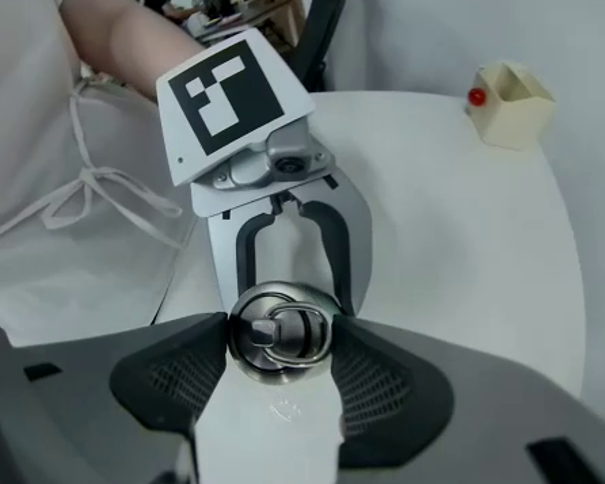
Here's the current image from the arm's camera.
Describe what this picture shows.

Two grippers, one of them with a black and white square marker, meet at a shiny metal object over a white table, with a person in light clothing beside it and a cream container near the table's far edge.

From the camera, how far is the round lid @ (x=281, y=332)?

The camera is 9.1 centimetres from the round lid @ (x=281, y=332).

Now find how far the point at (x=323, y=122) is from the round lid @ (x=281, y=332).

Estimated: 38.0 centimetres.

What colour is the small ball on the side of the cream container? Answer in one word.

Red

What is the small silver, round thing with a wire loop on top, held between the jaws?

a metal lid or stopper

